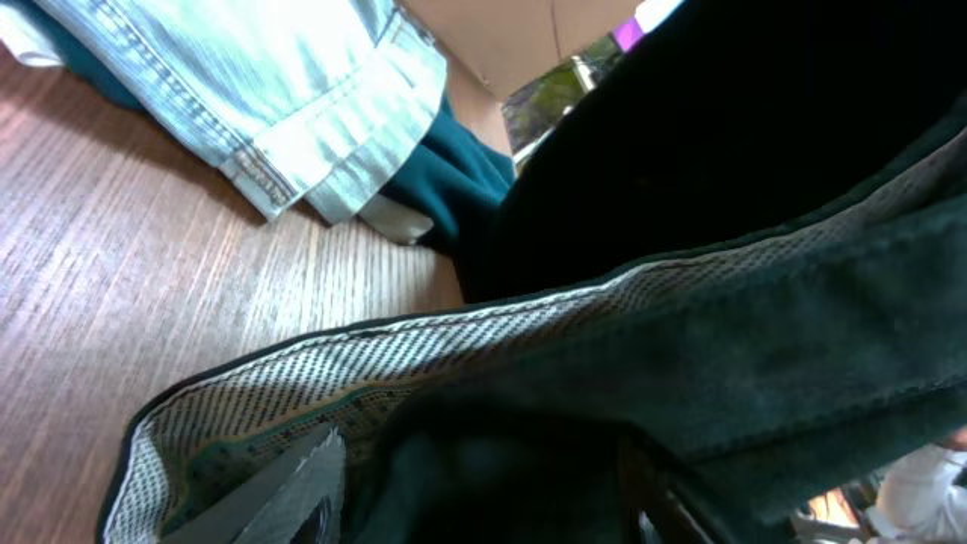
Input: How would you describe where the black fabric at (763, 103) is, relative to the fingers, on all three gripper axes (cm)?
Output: 10.7 cm to the right, 4.9 cm up and 12.5 cm forward to reach the black fabric at (763, 103).
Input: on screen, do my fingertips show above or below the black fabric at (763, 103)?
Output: In the shot, the fingertips are below the black fabric at (763, 103).
